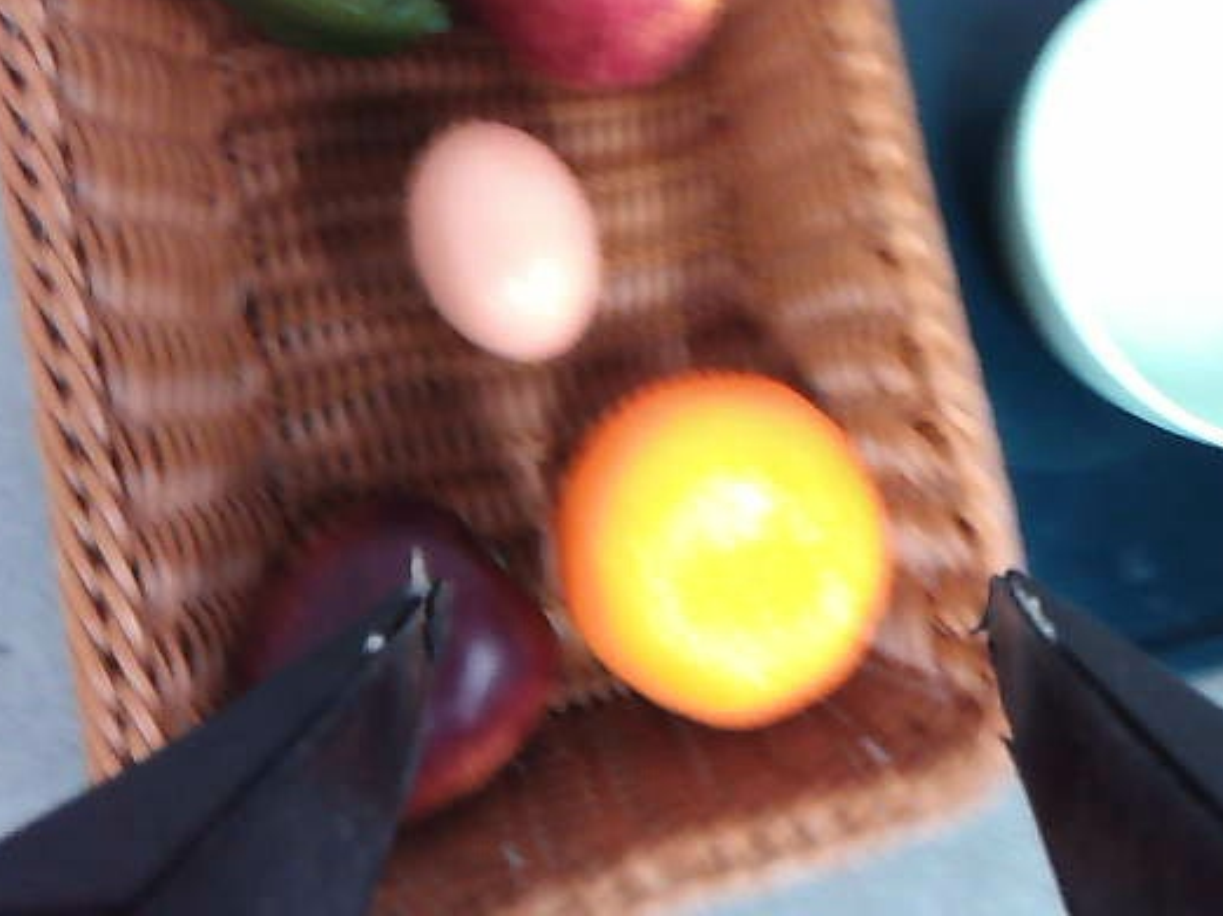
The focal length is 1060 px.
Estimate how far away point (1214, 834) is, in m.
0.08
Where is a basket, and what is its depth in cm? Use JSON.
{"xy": [245, 365], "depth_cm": 26.4}
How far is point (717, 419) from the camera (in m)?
0.24
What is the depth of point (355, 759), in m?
0.10
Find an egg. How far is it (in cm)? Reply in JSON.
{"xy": [501, 212], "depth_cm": 24.9}
